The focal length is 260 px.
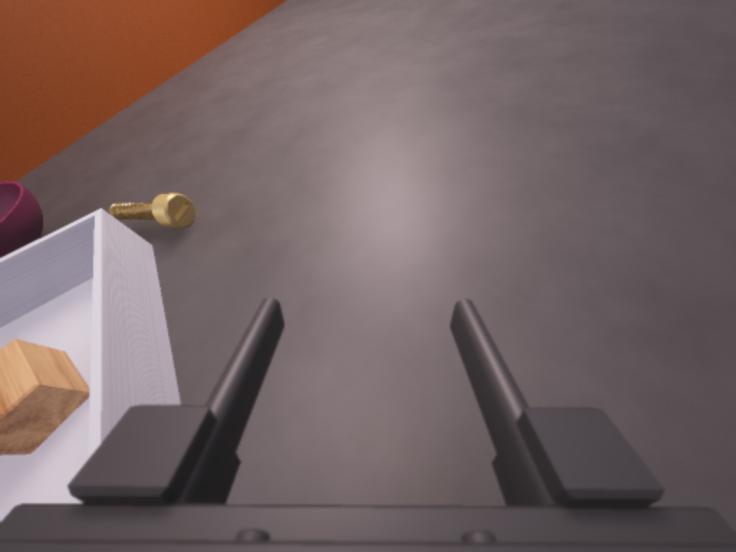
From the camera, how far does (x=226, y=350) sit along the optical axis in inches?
6.59

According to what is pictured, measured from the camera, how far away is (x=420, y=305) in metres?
0.160

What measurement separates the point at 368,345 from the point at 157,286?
0.589 feet

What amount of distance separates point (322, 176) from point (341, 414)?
0.208 metres

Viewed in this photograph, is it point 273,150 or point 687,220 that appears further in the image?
point 273,150

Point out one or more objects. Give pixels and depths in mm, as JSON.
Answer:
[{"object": "bolt", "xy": [163, 210], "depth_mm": 221}, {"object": "block", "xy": [35, 394], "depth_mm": 140}]

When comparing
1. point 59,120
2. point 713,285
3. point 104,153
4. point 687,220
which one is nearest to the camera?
point 713,285

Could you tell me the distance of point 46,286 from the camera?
0.211 m

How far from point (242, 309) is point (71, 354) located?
0.415 ft

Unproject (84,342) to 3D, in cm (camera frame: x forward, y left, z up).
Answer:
(18.7, 20.6, -4.8)

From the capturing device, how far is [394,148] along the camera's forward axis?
0.254 metres

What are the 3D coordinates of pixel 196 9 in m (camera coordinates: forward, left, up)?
(0.635, 0.422, 0.655)

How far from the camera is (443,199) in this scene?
206 mm

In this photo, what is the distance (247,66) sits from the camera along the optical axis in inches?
18.62

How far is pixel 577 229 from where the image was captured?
0.557 feet

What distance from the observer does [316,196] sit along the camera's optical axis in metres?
0.236

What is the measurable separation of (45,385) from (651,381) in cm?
31.0

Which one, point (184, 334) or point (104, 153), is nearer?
point (184, 334)
